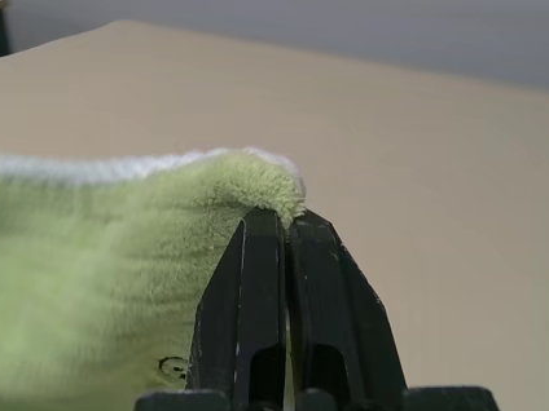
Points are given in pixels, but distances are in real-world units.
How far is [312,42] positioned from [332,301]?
118.2cm

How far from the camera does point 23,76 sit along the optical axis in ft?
2.517

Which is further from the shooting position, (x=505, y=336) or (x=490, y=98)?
(x=490, y=98)

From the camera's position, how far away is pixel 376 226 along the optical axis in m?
0.492

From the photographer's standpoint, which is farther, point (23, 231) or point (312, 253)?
point (23, 231)

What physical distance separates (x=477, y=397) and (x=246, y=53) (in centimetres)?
94.5

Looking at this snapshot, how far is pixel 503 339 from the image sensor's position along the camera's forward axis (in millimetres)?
385

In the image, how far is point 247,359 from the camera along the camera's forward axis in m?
0.080

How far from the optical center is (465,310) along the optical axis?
1.332ft

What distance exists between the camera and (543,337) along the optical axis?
1.281ft

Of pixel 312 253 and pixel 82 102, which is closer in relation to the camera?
pixel 312 253

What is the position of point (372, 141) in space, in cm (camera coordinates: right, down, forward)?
(12.4, -8.2, 66.0)

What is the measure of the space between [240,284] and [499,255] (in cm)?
42.6

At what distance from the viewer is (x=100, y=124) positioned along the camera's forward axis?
0.636 m

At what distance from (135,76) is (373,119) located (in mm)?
384

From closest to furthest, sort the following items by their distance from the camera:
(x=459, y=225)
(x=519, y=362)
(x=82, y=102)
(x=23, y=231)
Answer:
(x=23, y=231), (x=519, y=362), (x=459, y=225), (x=82, y=102)

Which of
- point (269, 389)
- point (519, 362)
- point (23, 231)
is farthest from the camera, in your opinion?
point (519, 362)

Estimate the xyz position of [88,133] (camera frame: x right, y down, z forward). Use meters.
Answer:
(-0.231, -0.089, 0.611)

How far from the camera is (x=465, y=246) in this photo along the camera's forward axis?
479 mm

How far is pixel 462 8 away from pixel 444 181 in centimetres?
61.6

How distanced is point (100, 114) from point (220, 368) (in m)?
0.646

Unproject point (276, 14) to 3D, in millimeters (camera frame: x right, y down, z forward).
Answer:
(5, -461, 1208)

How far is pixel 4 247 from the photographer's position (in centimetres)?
22.3
